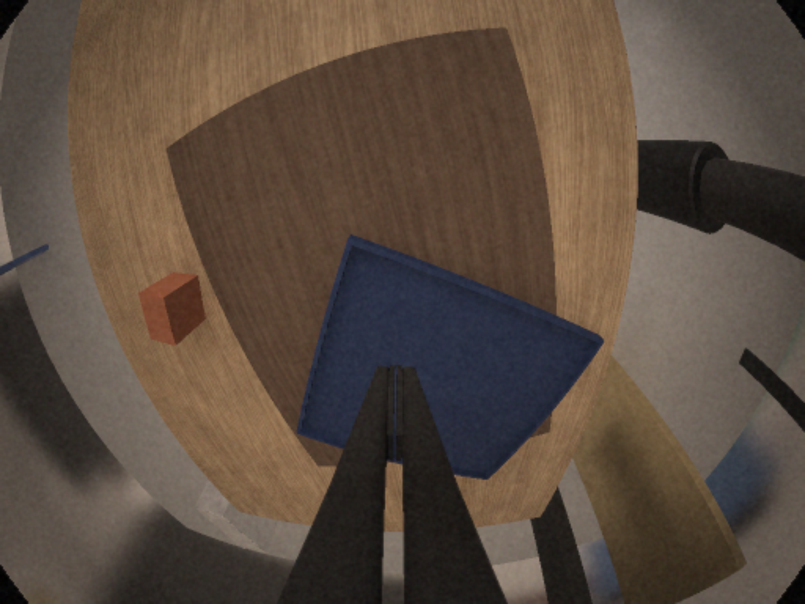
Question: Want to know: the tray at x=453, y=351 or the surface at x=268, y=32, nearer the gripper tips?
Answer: The tray.

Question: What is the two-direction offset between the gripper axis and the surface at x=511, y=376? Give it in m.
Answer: 0.105 m right, then 0.085 m down.

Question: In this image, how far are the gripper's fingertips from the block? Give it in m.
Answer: 0.206 m.

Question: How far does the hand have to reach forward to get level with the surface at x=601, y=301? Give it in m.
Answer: 0.108 m.

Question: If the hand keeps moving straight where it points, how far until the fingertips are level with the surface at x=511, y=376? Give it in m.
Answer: 0.110 m.

